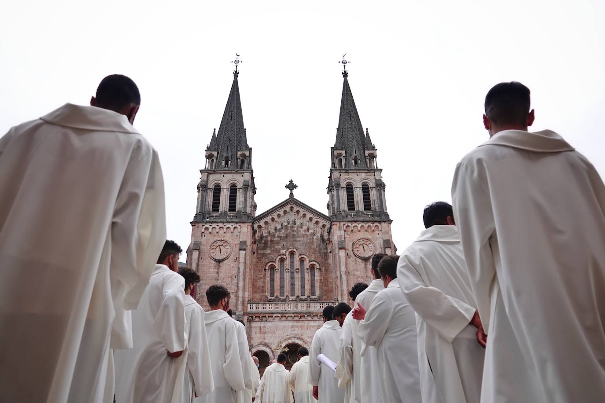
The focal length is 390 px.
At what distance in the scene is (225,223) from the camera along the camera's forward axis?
92.1ft

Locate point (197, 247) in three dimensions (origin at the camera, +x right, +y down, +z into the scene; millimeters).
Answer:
(-7233, 3169, 26984)

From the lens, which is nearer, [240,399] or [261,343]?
[240,399]

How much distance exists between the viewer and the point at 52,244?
201 centimetres

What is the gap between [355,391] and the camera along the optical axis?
5.67 m

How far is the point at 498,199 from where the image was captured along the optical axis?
220 cm

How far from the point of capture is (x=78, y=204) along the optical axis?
212 cm

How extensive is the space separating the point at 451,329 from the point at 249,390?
5556 millimetres

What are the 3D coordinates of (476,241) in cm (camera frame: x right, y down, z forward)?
(102, 24, 230)

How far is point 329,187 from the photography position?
106 ft

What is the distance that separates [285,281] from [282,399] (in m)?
17.6

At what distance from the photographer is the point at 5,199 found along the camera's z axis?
215cm

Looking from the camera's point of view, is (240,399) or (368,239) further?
(368,239)

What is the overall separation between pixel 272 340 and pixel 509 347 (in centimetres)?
2390

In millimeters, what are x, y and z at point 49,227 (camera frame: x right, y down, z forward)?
(-1323, 134, 2045)

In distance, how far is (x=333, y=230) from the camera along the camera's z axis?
28.0 m

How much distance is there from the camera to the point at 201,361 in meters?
4.57

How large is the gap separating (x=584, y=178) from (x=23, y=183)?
124 inches

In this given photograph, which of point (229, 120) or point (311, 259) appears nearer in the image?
point (311, 259)

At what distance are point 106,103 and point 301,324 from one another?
2388 cm

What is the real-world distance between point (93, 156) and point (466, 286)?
293cm

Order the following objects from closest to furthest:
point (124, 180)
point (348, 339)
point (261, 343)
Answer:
point (124, 180)
point (348, 339)
point (261, 343)

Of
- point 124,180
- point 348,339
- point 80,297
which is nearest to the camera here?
point 80,297
